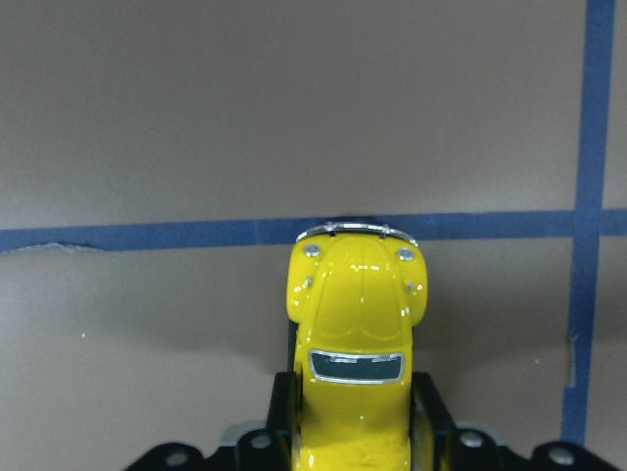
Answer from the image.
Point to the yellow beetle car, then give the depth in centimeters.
x=360, y=335, 14 cm
